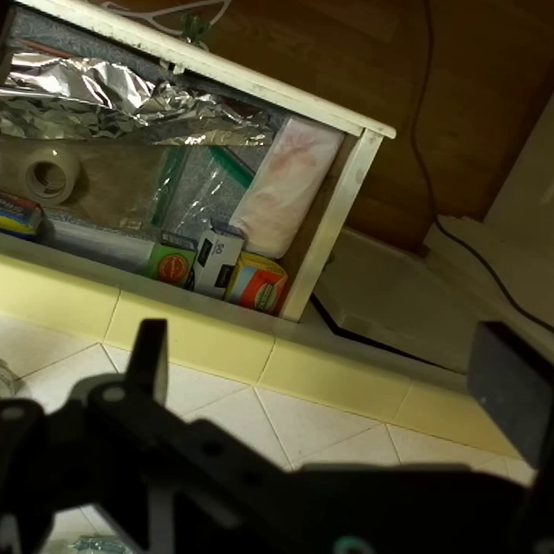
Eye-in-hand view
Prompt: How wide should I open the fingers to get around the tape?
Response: 0.059 m.

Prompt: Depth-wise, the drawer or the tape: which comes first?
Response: The drawer.

